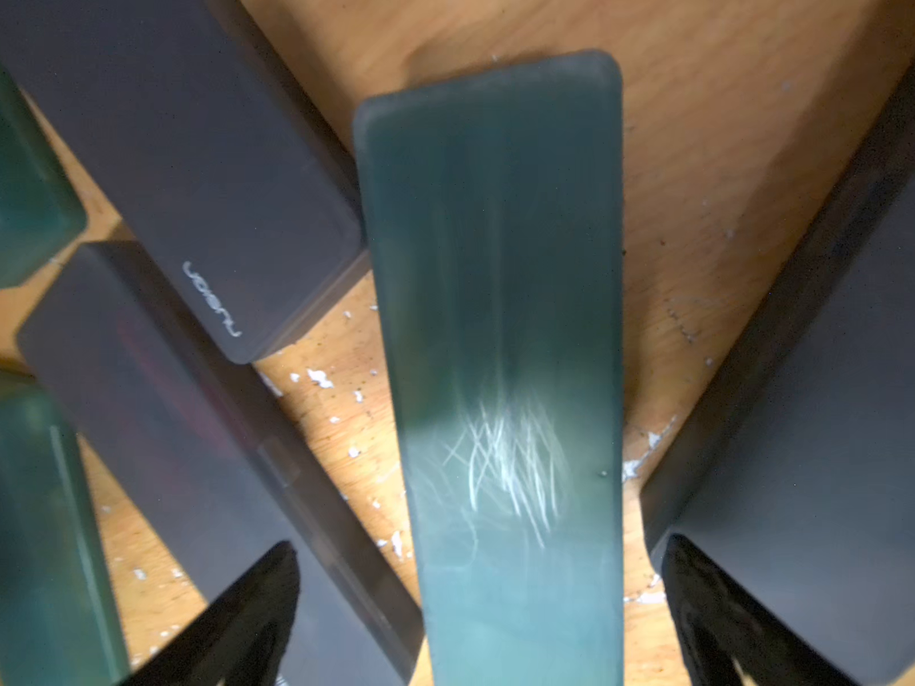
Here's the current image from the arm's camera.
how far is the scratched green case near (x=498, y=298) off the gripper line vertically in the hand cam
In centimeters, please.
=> up: 5.2
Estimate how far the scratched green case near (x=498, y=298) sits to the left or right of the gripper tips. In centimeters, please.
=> right: 0.2
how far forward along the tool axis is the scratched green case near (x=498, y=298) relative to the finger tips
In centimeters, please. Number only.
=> 3.4
